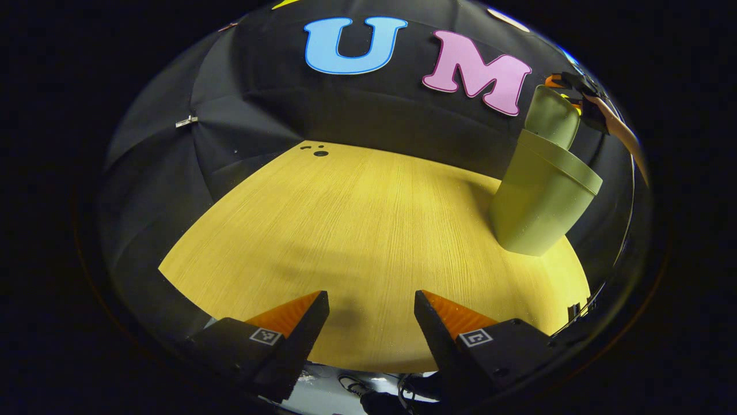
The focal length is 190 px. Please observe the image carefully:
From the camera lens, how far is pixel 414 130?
0.57 metres

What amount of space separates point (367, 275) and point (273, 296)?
145mm

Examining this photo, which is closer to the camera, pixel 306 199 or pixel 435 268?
pixel 435 268

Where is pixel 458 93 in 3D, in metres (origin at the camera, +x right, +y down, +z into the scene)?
(0.279, -0.424, 0.418)

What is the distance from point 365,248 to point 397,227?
0.09 m

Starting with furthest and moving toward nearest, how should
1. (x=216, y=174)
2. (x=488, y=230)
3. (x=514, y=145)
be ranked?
(x=216, y=174), (x=514, y=145), (x=488, y=230)

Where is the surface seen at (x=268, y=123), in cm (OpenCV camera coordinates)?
(-41.1, -40.6, 58.9)

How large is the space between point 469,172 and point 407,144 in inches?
11.88

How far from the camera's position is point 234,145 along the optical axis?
0.56 meters

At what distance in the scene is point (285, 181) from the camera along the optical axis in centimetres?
45.5

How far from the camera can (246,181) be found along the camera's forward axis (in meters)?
0.44

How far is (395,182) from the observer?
1.701ft

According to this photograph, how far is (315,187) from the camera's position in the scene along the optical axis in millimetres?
450

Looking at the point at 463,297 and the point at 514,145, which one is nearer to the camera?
the point at 463,297

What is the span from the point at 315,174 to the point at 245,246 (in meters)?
0.31

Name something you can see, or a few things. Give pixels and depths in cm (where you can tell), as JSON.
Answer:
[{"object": "wooden table", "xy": [345, 219], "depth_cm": 36.6}, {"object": "green desktop bin", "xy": [541, 202]}]

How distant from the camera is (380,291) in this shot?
0.799 feet

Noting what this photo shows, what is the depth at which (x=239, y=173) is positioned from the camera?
2.060 feet
